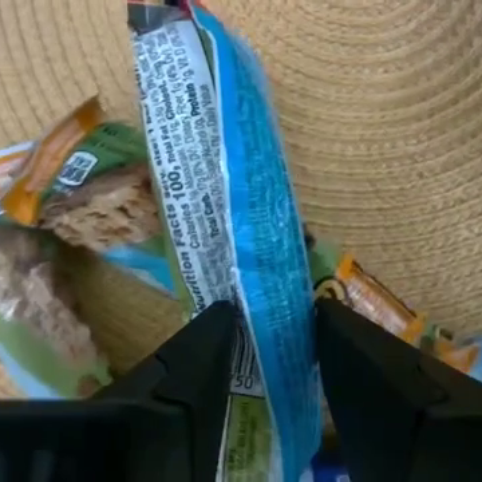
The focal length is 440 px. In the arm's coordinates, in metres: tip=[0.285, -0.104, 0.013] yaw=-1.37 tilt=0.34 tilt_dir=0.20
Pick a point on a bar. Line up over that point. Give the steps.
Bar: at (241, 228)
Spot straight below the gripper: (277, 320)
Offset right in the picture ≈ -0.009 m
Offset up in the picture ≈ 0.022 m
Picture right, in the arm's axes = (cos(yaw), sin(yaw)) = (cos(-1.37), sin(-1.37)) = (0.199, -0.980)
Picture up, in the arm's axes = (-sin(yaw), cos(yaw)) = (0.980, 0.199)
Move = offset right × picture right + offset up × picture up = -0.009 × (0.199, -0.980) + 0.022 × (0.980, 0.199) = (0.020, 0.013) m
Goal = tip + move = (0.285, -0.104) + (0.020, 0.013) = (0.305, -0.091) m
Length of the move = √(0.020² + 0.013²) = 0.024 m
Lined up before the move (within 0.02 m)? 0.024 ≥ 0.02, so no
